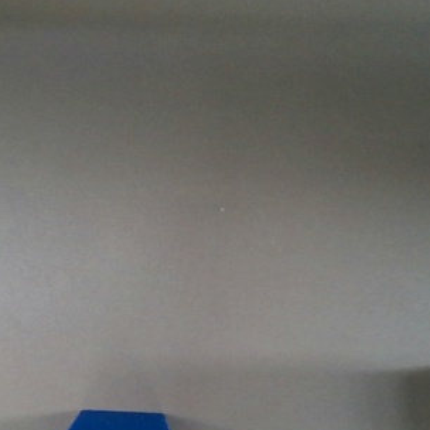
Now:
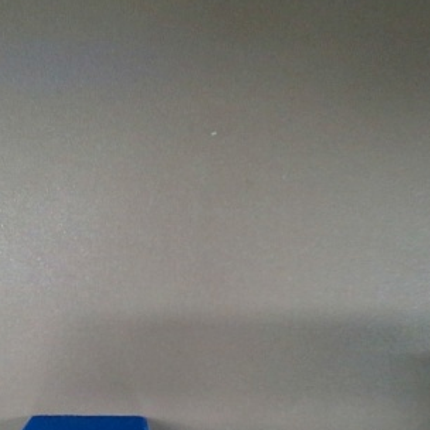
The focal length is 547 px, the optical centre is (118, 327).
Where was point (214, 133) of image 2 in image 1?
[221, 209]
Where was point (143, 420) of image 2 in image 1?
[163, 415]
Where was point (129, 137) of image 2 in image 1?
[160, 211]
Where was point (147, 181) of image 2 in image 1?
[172, 242]
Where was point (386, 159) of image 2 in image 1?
[345, 230]
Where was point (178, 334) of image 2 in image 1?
[193, 353]
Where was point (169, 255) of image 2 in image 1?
[186, 295]
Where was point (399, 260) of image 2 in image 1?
[355, 303]
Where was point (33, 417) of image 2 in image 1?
[83, 410]
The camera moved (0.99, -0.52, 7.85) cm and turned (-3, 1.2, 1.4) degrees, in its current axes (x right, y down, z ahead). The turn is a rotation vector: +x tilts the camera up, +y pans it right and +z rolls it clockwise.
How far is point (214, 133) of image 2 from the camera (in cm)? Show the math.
Match in image 1: (221, 209)
Lens distortion: small
Corrected for the turn = (221, 209) rotated by (3, -1.2, -1.4) degrees = (207, 177)
Disparity in y = 177 - 133 = 44 px
Pixels from centre = 177 - 327 = -150 px
Depth = (focal length × move down - pixels from centre × move ahead) / disparity = (547 × (-0.52) - (-150) × 7.85) / 44 = (-284.44 - (-1177.5)) / 44 = 893.06 / 44 = 20.3 cm
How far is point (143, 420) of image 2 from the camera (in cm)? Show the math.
Match in image 1: (163, 415)
Lens distortion: small
Corrected for the turn = (163, 415) rotated by (3, -1.2, -1.4) degrees = (153, 385)
Disparity in y = 385 - 420 = -35 px
Pixels from centre = 385 - 327 = 58 px
Depth = (focal length × move down - pixels from centre × move ahead) / disparity = (547 × (-0.52) - 58 × 7.85) / (-35) = (-284.44 - 455.3) / (-35) = -739.74 / (-35) = 21.1 cm
